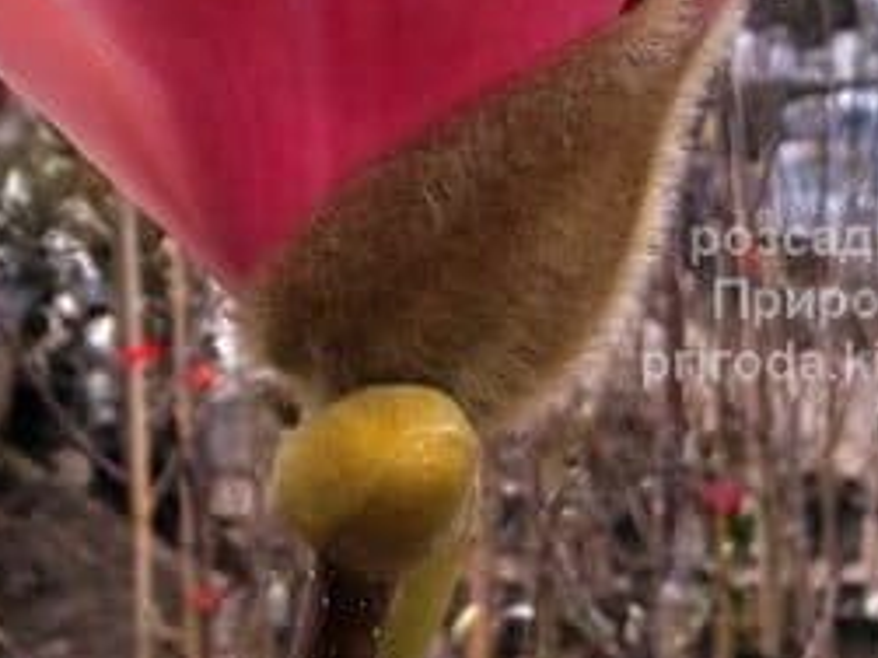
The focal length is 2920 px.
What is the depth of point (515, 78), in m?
0.238
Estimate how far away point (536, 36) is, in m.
0.237
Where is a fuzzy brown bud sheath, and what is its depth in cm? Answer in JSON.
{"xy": [501, 218], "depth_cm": 23.7}
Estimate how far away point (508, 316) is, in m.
0.238
